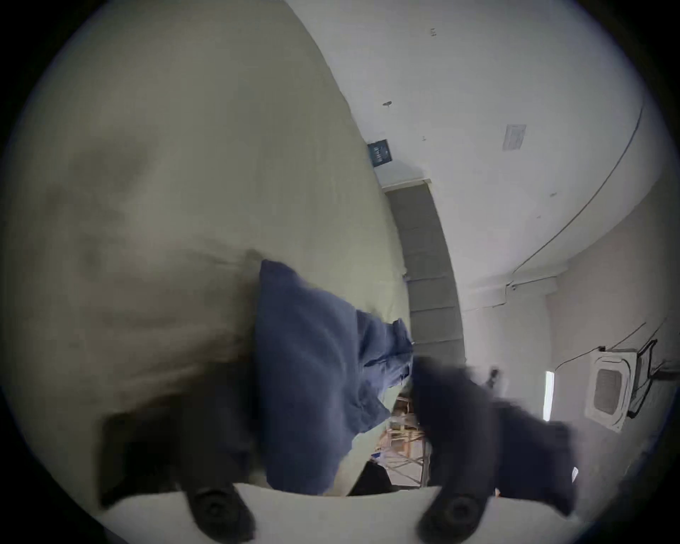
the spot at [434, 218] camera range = 41.4 inches.
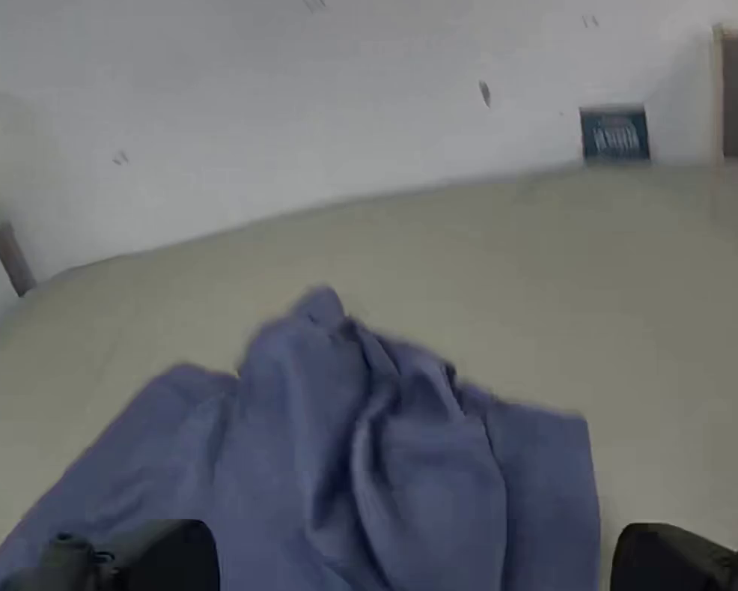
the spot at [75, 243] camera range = 46.6 inches.
